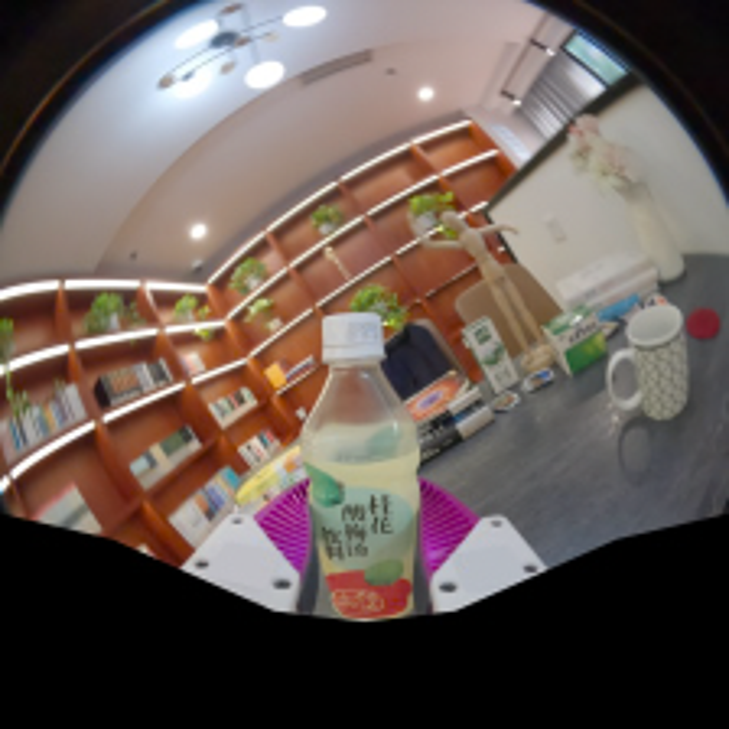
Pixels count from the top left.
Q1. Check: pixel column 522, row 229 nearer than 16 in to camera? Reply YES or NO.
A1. NO

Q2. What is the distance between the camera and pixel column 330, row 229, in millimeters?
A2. Estimated at 2248 mm.

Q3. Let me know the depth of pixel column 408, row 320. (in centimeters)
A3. About 238.9 cm from the camera.

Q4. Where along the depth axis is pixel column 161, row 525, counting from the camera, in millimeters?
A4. 891 mm.

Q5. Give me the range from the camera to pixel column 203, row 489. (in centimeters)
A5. Close to 138.7 cm.

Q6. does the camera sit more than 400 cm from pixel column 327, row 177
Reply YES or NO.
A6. NO

